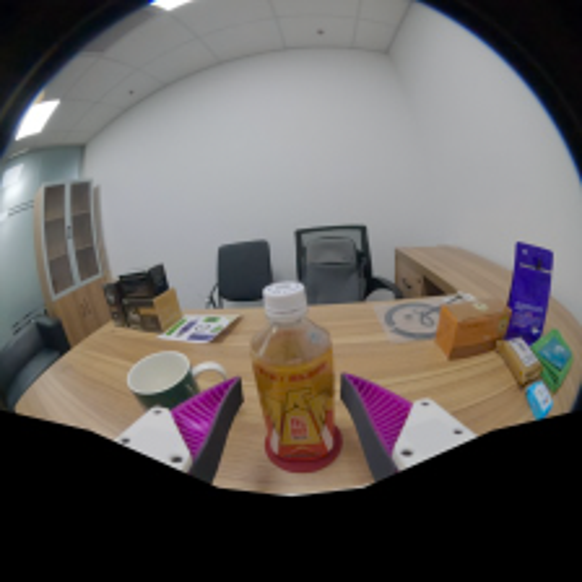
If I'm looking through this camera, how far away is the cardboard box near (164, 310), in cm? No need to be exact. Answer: roughly 52cm
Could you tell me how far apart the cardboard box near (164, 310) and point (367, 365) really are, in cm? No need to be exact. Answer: roughly 49cm
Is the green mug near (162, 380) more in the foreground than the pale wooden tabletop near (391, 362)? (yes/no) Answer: yes
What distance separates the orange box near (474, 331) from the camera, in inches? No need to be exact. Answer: roughly 11in
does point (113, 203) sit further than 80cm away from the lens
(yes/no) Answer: yes
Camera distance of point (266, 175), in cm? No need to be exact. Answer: roughly 152cm
